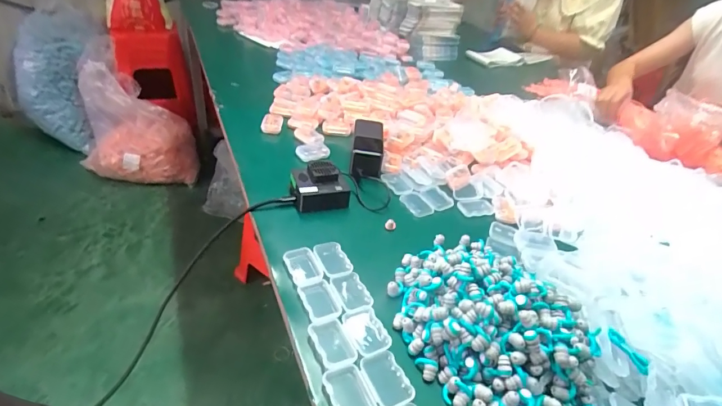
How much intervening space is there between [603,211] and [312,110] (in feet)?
1.833

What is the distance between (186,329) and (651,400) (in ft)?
3.932

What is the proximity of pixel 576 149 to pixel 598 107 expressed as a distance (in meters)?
0.297

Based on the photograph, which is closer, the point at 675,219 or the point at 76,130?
the point at 675,219

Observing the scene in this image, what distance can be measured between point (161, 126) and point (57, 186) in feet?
1.691

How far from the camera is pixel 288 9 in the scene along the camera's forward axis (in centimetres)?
152.0

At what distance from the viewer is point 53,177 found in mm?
1843

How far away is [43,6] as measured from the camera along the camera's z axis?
2.119 meters

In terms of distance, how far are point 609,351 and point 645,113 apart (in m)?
0.874

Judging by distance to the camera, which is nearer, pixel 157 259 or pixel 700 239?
pixel 700 239

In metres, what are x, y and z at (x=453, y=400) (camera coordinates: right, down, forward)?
(0.087, 0.185, 0.379)

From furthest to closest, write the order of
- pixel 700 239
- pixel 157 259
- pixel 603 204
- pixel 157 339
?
pixel 157 259 → pixel 157 339 → pixel 603 204 → pixel 700 239

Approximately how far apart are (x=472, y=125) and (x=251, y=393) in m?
0.862

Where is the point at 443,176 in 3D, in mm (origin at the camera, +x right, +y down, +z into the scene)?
(141, -45, 689)

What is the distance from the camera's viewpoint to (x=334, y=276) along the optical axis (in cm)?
48.6

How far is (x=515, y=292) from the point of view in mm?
409

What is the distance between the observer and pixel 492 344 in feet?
1.275

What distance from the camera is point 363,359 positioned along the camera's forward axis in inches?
15.92

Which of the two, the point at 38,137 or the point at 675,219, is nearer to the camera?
the point at 675,219

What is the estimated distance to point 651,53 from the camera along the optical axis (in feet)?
3.443

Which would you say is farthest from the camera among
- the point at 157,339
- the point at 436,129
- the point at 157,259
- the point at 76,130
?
the point at 76,130

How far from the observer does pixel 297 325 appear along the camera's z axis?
43.7 centimetres

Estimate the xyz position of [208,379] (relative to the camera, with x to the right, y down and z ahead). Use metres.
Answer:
(-0.409, 0.475, 1.083)
